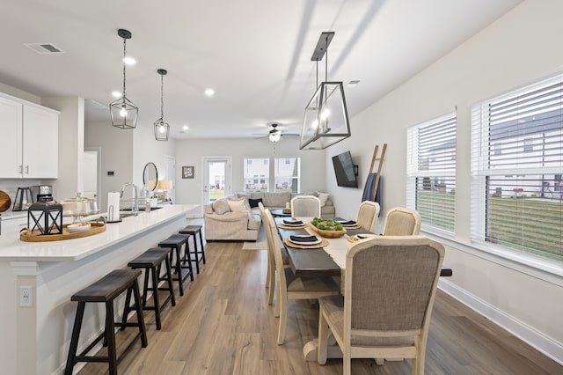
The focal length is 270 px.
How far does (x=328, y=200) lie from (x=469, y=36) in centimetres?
582

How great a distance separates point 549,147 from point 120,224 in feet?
12.3

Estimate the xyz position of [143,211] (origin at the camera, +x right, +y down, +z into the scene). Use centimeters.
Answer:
(-191, 34, 367)

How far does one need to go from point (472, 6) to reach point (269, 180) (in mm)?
7241

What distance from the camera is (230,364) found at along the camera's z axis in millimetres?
1865

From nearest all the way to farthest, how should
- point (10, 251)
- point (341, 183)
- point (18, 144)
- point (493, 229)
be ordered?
1. point (10, 251)
2. point (493, 229)
3. point (18, 144)
4. point (341, 183)

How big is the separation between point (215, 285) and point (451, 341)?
8.05 ft

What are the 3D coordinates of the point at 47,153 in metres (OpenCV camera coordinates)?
(-3.81, -0.55, 4.33)

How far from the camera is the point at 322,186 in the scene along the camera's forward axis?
9.09 meters

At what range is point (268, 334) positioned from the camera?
2.23 meters

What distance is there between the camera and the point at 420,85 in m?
3.51

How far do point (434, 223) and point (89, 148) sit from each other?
7466mm

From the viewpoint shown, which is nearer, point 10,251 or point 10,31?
point 10,251

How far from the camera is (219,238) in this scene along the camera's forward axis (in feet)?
18.1

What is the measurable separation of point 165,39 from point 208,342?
2.86 m

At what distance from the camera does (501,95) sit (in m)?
2.36

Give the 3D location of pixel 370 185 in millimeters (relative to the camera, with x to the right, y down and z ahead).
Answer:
(1630, -40, 4840)

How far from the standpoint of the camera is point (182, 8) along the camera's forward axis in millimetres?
2197

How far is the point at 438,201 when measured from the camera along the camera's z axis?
334 centimetres

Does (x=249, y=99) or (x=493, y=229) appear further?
(x=249, y=99)

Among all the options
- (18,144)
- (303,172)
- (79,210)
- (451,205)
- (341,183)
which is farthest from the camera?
(303,172)

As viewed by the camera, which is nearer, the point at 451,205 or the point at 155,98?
the point at 451,205

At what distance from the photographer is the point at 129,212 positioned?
3398 millimetres
